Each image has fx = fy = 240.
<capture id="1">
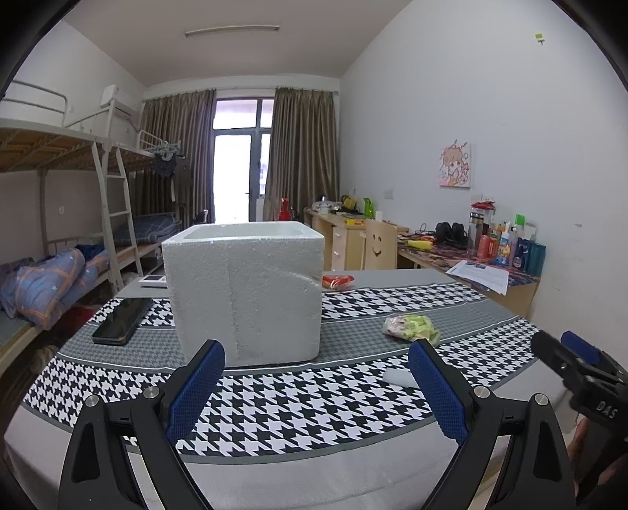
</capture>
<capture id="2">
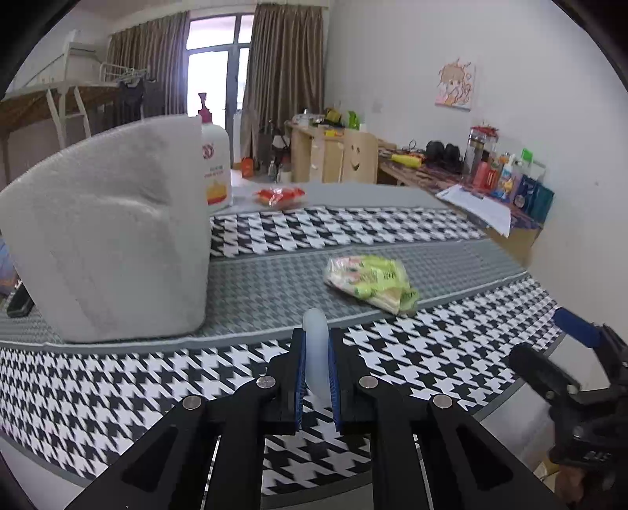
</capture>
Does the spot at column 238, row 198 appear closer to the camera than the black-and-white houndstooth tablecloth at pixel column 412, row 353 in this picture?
nope
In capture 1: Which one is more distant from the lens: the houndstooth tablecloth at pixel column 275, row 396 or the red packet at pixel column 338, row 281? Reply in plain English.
The red packet is farther.
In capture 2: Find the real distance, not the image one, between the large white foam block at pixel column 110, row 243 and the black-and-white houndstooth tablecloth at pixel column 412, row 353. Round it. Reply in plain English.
The distance is about 24 cm.
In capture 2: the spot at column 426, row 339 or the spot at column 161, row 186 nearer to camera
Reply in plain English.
The nearer one is the spot at column 161, row 186.
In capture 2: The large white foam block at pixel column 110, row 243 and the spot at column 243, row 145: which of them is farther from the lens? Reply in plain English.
I think the spot at column 243, row 145.
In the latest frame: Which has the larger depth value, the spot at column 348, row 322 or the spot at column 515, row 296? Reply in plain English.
The spot at column 515, row 296 is the farther one.
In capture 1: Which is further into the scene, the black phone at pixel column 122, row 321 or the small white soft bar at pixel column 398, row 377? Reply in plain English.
Probably the black phone.
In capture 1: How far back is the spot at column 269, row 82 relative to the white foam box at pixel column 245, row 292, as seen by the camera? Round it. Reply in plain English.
About 274 cm further away.
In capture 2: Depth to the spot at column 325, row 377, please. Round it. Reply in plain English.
Roughly 11 cm.
